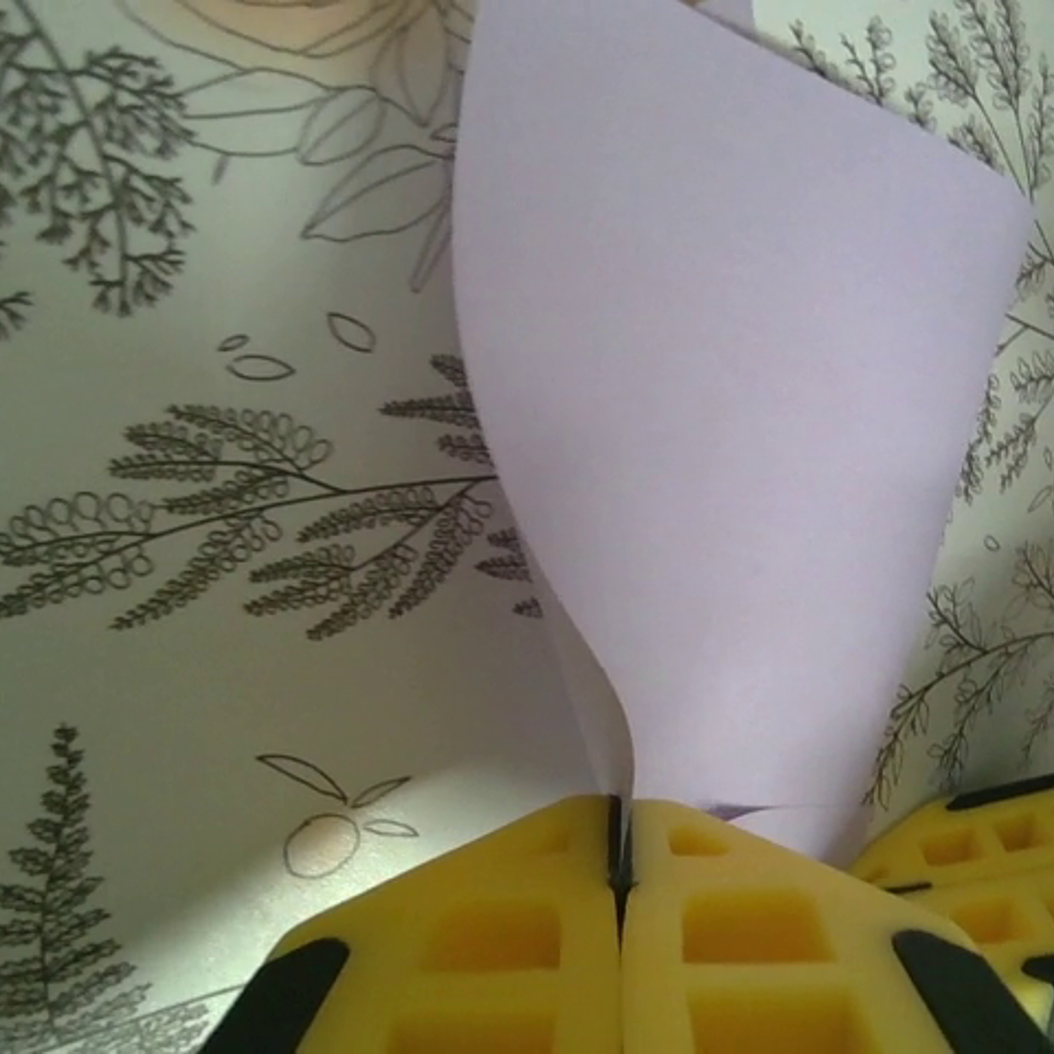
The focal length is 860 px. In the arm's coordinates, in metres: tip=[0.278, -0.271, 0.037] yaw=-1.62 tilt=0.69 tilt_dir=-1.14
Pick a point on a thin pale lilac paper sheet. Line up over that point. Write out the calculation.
Thin pale lilac paper sheet: pixel (734, 284)
Going straight down, the gripper lands at: (516, 770)
Error right in the picture ≈ 0.034 m
Error up in the picture ≈ 0.064 m
Picture right, in the arm's axes = (cos(yaw), sin(yaw)) = (cos(-1.62), sin(-1.62)) = (-0.049, -0.999)
Picture up, in the arm's axes = (-sin(yaw), cos(yaw)) = (0.999, -0.049)
Move = error right × picture right + error up × picture up = 0.034 × (-0.049, -0.999) + 0.064 × (0.999, -0.049) = (0.062, -0.037) m
Goal = tip + move = (0.278, -0.271) + (0.062, -0.037) = (0.340, -0.308) m
Length of the move = √(0.062² + (-0.037)²) = 0.072 m
Already lined up (within 0.02 m)? 0.072 ≥ 0.02, so no
